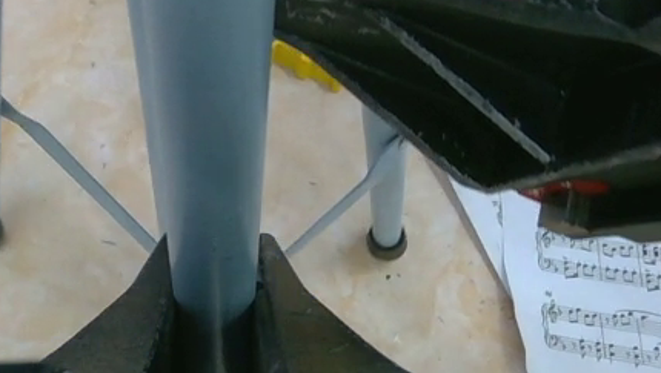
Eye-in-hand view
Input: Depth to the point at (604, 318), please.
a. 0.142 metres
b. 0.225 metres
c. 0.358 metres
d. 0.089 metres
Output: c
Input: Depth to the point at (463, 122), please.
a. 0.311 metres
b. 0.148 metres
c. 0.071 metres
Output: b
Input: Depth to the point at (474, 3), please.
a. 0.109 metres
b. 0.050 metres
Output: a
